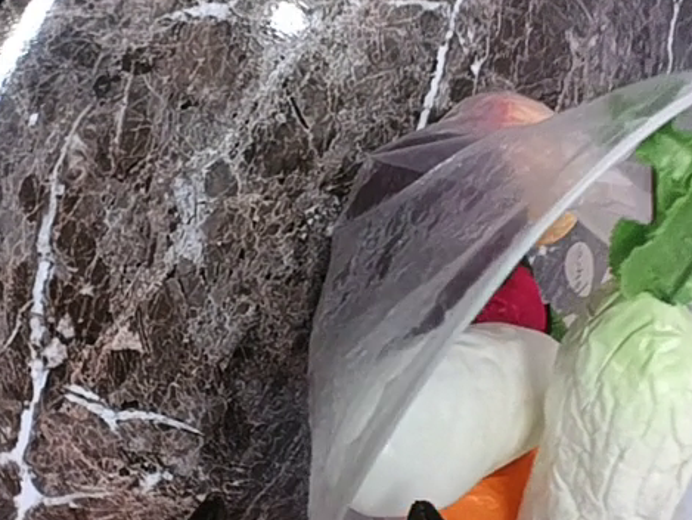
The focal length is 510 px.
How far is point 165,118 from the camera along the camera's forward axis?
204mm

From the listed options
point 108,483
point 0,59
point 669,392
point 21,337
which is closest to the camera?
point 669,392

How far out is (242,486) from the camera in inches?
10.08

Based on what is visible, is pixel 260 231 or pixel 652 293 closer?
pixel 652 293

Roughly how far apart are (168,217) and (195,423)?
10.4 centimetres

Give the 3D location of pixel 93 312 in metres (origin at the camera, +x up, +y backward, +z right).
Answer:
(-0.023, -0.205, -0.112)

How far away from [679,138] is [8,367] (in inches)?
10.12

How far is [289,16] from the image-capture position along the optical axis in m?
0.219

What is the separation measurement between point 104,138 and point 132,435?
0.142m

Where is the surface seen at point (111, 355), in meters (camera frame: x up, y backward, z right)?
(-0.044, -0.212, -0.107)

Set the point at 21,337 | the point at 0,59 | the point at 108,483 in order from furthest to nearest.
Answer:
the point at 108,483 > the point at 21,337 > the point at 0,59

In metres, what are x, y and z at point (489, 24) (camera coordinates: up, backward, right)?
(0.139, -0.270, 0.086)

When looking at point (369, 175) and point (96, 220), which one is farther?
point (369, 175)

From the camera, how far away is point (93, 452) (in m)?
0.215

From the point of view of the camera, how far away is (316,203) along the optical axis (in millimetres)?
244

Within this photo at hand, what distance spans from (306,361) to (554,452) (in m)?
0.154

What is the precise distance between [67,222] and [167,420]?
10.7 cm

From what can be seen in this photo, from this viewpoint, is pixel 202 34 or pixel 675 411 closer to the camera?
pixel 675 411

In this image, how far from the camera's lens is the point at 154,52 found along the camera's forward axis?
19.5cm

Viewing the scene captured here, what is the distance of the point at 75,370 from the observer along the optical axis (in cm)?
20.5

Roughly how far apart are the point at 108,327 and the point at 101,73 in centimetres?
11.2

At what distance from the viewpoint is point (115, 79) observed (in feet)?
0.625

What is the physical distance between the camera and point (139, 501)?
0.230m
